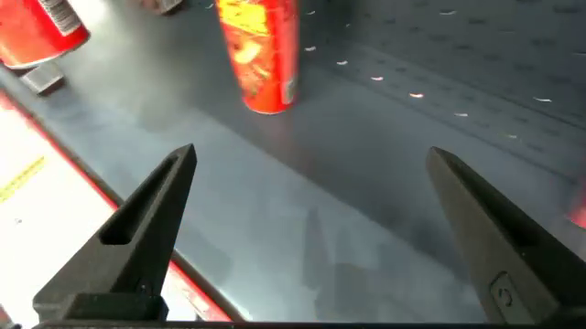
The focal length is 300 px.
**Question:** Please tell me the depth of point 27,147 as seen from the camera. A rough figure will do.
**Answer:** 38 centimetres

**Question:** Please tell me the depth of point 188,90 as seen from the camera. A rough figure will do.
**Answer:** 41 centimetres

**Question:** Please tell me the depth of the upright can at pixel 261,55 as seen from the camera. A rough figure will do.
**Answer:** 29 centimetres

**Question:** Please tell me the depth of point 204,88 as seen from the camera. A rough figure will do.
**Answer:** 41 centimetres

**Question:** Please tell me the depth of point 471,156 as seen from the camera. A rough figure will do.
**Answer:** 33 centimetres

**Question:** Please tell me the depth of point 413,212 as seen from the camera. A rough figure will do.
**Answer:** 30 centimetres

